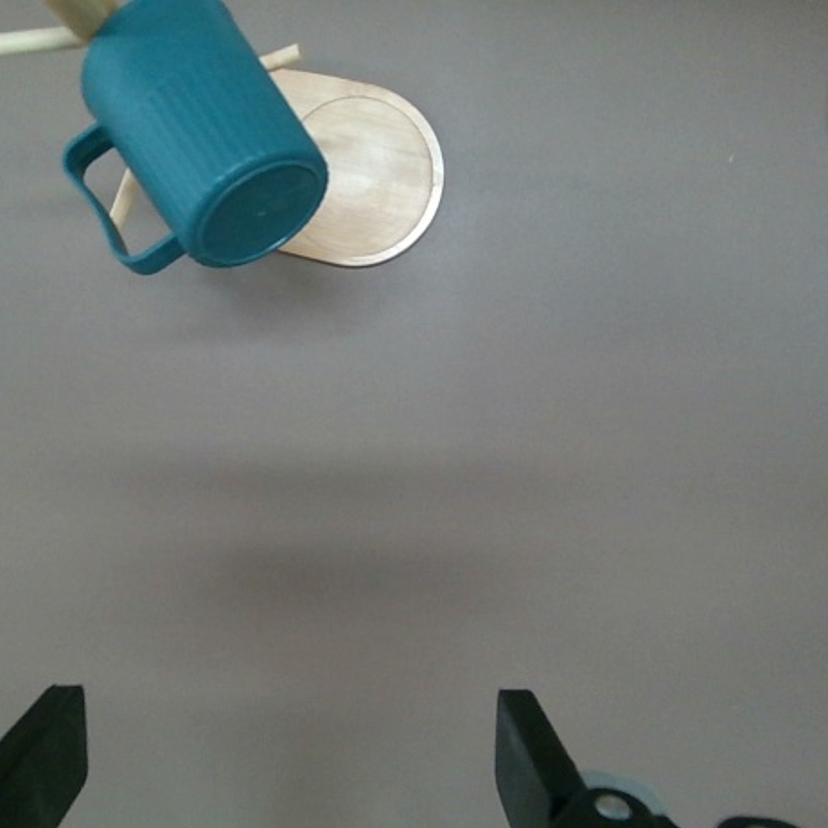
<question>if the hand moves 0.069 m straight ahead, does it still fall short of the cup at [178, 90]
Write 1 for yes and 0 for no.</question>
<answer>1</answer>
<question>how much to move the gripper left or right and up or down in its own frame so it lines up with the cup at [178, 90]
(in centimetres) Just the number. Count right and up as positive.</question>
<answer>[-5.6, 19.6]</answer>
